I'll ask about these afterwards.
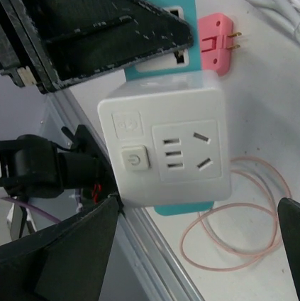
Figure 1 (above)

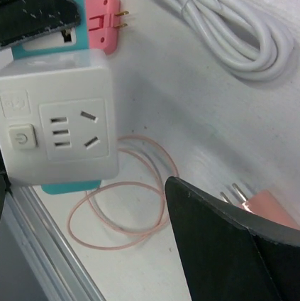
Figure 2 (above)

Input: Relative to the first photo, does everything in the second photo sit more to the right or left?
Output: left
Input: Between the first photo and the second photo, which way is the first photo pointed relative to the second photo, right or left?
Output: left
